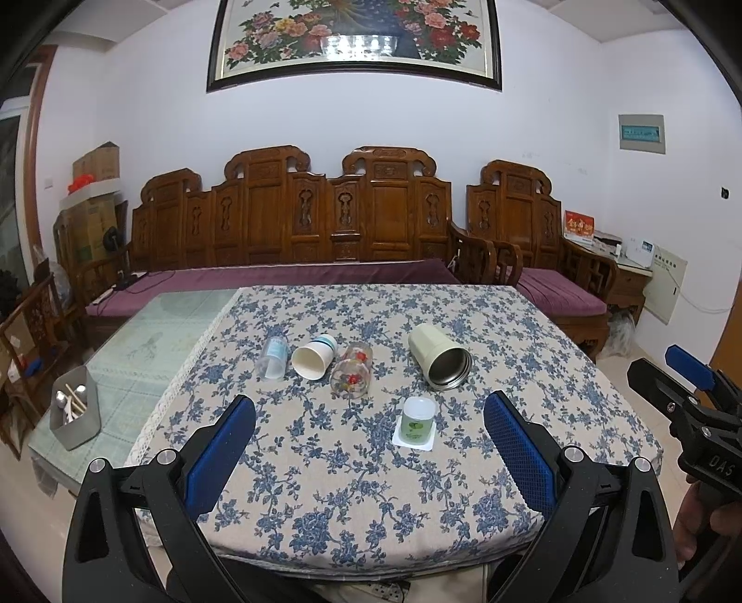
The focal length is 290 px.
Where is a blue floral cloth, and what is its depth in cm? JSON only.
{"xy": [320, 497], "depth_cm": 31.5}
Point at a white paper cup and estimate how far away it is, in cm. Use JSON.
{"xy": [310, 361], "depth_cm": 51.9}
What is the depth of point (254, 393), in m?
0.485
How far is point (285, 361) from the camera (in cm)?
52.3
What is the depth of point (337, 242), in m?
1.526
